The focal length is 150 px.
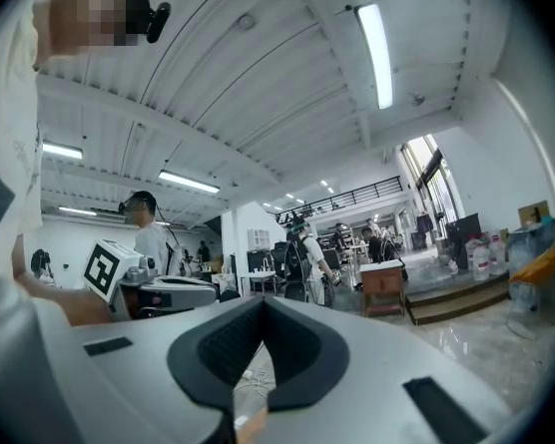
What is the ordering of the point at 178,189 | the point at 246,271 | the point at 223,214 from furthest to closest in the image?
the point at 223,214 > the point at 246,271 > the point at 178,189

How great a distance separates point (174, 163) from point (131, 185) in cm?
121.8

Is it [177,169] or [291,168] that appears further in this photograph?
[291,168]

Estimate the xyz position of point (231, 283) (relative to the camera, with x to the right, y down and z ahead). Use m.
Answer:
(-1.146, 1.573, 3.514)

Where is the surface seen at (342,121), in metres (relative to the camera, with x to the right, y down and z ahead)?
(0.946, -1.399, 1.795)

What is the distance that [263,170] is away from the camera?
2.852 metres

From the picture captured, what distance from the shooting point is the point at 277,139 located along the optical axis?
2216mm

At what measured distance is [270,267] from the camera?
11.594 feet

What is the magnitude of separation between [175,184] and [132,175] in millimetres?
955

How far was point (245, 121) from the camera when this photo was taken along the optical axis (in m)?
1.753

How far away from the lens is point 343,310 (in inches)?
97.96

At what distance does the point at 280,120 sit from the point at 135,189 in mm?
3196

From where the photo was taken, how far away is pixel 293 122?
1.902 metres

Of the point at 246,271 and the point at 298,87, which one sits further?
the point at 246,271

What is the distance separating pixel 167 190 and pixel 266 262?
2938mm

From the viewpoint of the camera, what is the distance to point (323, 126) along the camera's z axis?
203.5cm

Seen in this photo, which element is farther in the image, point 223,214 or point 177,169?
point 223,214

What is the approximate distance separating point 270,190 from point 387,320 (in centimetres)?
332.7

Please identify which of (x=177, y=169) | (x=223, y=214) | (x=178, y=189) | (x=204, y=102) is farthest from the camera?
(x=223, y=214)

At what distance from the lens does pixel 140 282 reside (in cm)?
16.9

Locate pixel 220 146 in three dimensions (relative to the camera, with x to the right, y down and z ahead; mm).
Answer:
(-852, -1150, 2005)

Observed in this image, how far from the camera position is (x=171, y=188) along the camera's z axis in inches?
116.79

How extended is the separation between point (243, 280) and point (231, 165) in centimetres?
275.2
